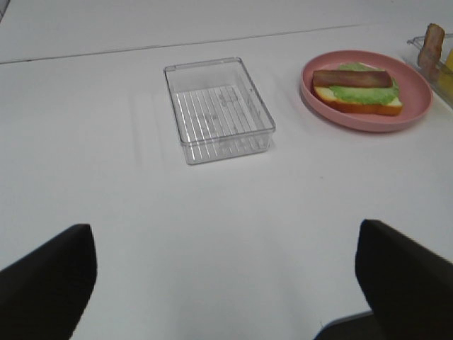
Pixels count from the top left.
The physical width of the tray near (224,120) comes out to 142 mm.
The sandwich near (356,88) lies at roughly 574 mm from the camera.
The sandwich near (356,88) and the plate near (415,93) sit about 107 mm from each other.
